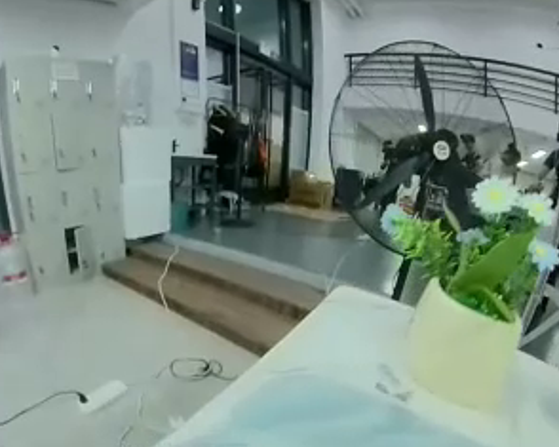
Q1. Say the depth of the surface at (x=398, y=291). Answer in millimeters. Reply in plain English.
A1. The distance between the lens and the surface at (x=398, y=291) is 1290 millimeters.

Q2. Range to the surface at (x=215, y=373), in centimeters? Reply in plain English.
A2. The surface at (x=215, y=373) has a depth from the camera of 120.6 centimeters.

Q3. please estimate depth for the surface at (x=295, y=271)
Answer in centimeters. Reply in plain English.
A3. Looking through the camera, the surface at (x=295, y=271) is about 206.2 centimeters away.

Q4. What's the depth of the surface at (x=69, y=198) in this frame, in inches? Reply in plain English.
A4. The camera is separated from the surface at (x=69, y=198) by 74.3 inches.

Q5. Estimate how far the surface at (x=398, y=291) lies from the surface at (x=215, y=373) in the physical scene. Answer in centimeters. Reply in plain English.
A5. Measured point to point, the surface at (x=215, y=373) and the surface at (x=398, y=291) are 89.7 centimeters apart.

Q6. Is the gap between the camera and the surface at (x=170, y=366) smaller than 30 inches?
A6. no

